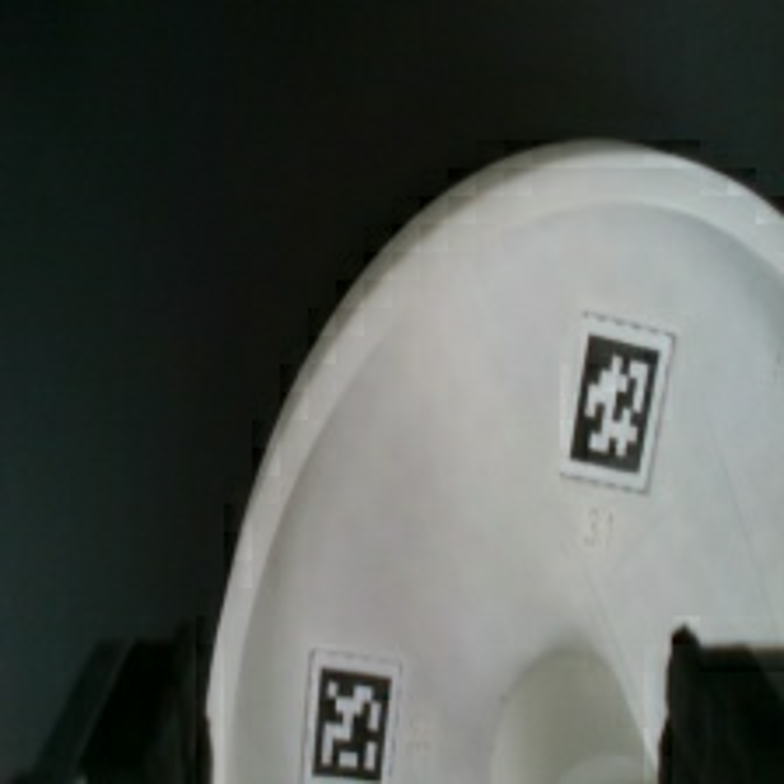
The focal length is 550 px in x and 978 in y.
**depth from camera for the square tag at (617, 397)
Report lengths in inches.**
5.7in

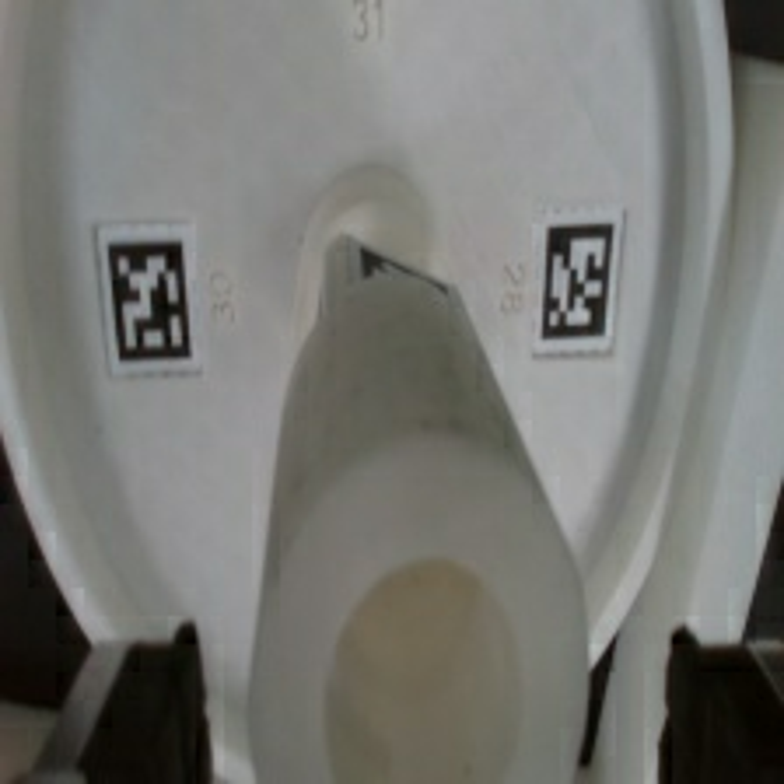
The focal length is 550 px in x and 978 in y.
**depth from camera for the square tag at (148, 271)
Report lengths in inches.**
6.1in

